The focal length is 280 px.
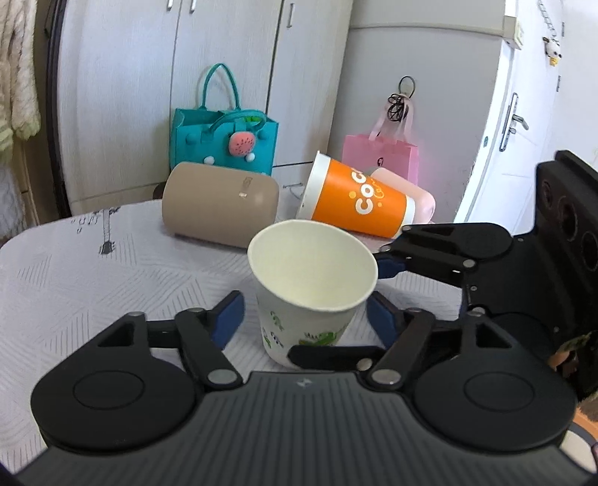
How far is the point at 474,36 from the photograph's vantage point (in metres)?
0.578

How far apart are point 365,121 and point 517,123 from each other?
2.032ft

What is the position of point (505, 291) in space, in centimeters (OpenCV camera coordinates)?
(10.9, 3.2, 11.9)

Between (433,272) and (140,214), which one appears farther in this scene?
(140,214)

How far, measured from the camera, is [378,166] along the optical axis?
3.124ft

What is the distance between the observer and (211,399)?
0.167 feet

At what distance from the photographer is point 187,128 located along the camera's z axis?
60.0cm

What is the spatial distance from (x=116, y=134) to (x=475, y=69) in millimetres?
1082

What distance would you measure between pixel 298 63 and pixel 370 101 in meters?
0.318

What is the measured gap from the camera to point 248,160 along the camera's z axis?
0.745 meters

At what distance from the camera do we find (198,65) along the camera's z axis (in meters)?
0.689

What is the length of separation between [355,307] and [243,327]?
0.100 metres

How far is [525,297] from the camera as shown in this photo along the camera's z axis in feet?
0.353

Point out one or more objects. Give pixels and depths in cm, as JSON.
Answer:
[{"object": "pink gift bag", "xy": [381, 153], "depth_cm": 92.3}, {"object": "table", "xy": [75, 284], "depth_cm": 18.1}, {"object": "beige cylinder-shaped container", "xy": [221, 206], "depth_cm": 23.9}, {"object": "white paper cup", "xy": [310, 284], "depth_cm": 18.1}, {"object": "orange paper cup", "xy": [359, 202], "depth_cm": 31.0}, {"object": "teal felt bag", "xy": [224, 146], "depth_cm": 68.4}]

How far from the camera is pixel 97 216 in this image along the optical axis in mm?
270

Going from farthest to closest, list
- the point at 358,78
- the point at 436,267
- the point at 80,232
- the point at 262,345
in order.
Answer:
the point at 358,78
the point at 80,232
the point at 262,345
the point at 436,267

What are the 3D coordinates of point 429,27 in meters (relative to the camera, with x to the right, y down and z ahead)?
(0.438, -0.706, 0.696)

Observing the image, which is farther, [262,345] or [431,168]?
[431,168]
